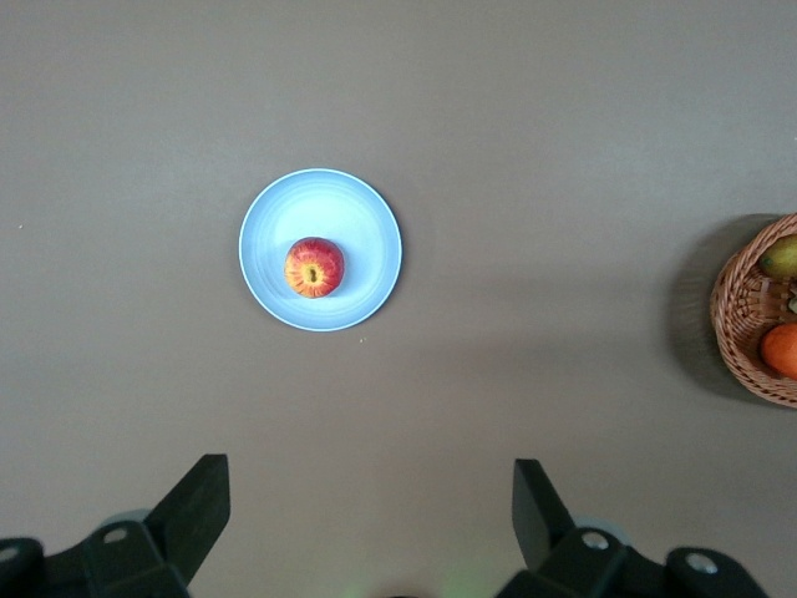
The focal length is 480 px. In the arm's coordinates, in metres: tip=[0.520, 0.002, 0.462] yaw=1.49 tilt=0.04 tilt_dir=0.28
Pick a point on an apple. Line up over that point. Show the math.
Apple: at (314, 261)
Where the gripper would land: (390, 307)
Offset right in the image ≈ -0.084 m
Offset up in the image ≈ 0.063 m
Image right, in the arm's axes = (cos(yaw), sin(yaw)) = (cos(1.49), sin(1.49)) = (0.081, 0.997)
Image up, in the arm's axes = (-sin(yaw), cos(yaw)) = (-0.997, 0.081)
Move = offset right · image right + offset up · image up = -0.084 · (0.081, 0.997) + 0.063 · (-0.997, 0.081) = (-0.070, -0.079) m
New position = tip + move = (0.520, 0.002) + (-0.070, -0.079) = (0.450, -0.077) m
Length of the move = √((-0.070)² + (-0.079)²) = 0.106 m
Lined up to begin with (within 0.02 m)? 0.106 ≥ 0.02, so no
